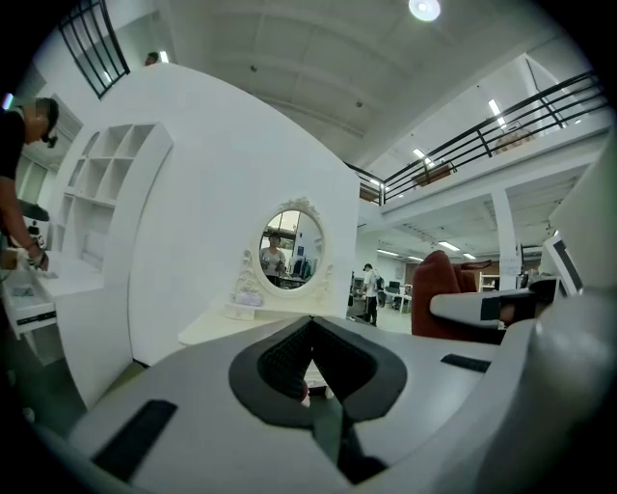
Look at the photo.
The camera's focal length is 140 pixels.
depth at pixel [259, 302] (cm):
68.2
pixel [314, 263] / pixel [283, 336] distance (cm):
89.6
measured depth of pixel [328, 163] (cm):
105.8
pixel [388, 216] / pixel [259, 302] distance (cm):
303.9
